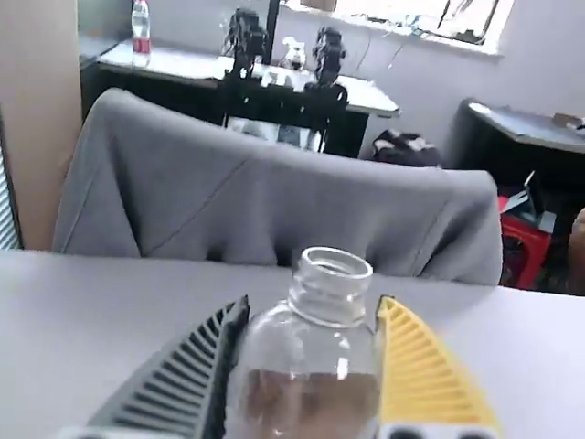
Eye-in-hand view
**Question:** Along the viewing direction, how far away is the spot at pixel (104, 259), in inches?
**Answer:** It's roughly 20.7 inches from the lens.

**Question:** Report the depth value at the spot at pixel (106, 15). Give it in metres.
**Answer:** It's roughly 1.477 metres from the lens.

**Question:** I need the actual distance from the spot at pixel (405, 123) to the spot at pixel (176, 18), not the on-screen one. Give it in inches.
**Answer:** Just about 47.3 inches.

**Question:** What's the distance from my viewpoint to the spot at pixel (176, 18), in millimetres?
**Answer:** Roughly 1859 millimetres.

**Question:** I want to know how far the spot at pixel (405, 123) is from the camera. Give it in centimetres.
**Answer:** 212.7 centimetres from the camera.

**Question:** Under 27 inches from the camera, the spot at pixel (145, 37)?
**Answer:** No.

